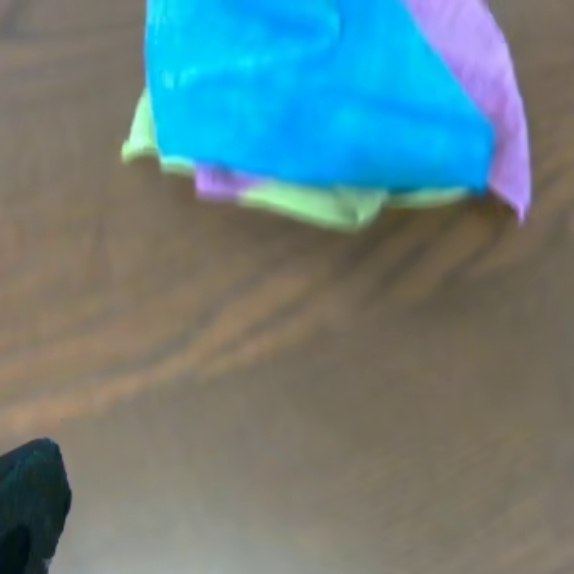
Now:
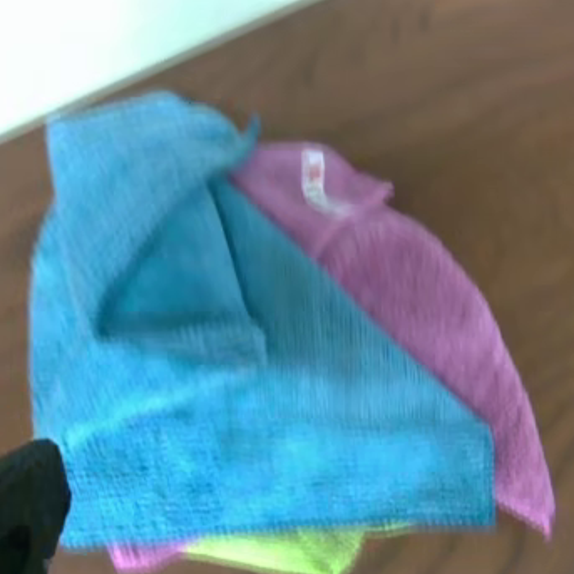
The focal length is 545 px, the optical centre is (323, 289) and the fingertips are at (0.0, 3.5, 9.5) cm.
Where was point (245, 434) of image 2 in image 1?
[312, 99]
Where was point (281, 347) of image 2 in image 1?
[351, 33]
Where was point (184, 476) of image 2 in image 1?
[259, 126]
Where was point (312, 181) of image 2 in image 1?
out of view
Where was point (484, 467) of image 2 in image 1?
[484, 156]
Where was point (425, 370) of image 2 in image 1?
[454, 76]
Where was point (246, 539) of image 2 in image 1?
[295, 189]
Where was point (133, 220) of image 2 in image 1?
out of view
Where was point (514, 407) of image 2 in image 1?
[514, 121]
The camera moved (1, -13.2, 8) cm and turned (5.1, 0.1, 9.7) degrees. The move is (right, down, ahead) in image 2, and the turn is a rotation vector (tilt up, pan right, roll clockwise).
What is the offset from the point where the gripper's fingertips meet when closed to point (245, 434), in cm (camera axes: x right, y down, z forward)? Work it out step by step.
In image 1: (312, 99)
Lens distortion: small
With the camera's turn undone = (312, 99) rotated by (-5.1, -0.1, -9.7) degrees = (284, 156)
Disparity in y = 156 - 434 = -278 px
Pixels from centre = 156 - 289 = -133 px
Depth = (focal length * move down - pixels from centre * move ahead) / disparity = (545 * (-13.2) - (-133) * 8) / (-278) = (-7194 - (-1064)) / (-278) = -6130 / (-278) = 22.1 cm
Right of the camera = (x - centre x) * depth / focal length = (245 - 323) * 22.1 / 545 = -3.2 cm
Down from the camera = (y - centre y) * depth / focal length = (434 - 289) * 22.1 / 545 = 5.9 cm
Offset = (right, down, depth) - fingertips = (-3.2, 5.9, 22.1) - (0.0, 3.5, 9.5) = (-3.2, 2.4, 12.6) cm
Between the fingers? no
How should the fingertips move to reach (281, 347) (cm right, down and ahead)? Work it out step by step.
In image 1: (351, 33)
Lens distortion: small
With the camera's turn undone = (351, 33) rotated by (-5.1, -0.1, -9.7) degrees = (311, 89)
Disparity in y = 89 - 347 = -258 px
Pixels from centre = 89 - 289 = -200 px
Depth = (focal length * move down - pixels from centre * move ahead) / disparity = (545 * (-13.2) - (-200) * 8) / (-258) = (-7194 - (-1600)) / (-258) = -5594 / (-258) = 21.7 cm
Right of the camera = (x - centre x) * depth / focal length = (281 - 323) * 21.7 / 545 = -1.7 cm
Down from the camera = (y - centre y) * depth / focal length = (347 - 289) * 21.7 / 545 = 2.3 cm
Offset = (right, down, depth) - fingertips = (-1.7, 2.3, 21.7) - (0.0, 3.5, 9.5) = (-1.7, -1.2, 12.2) cm
Between the fingers? no
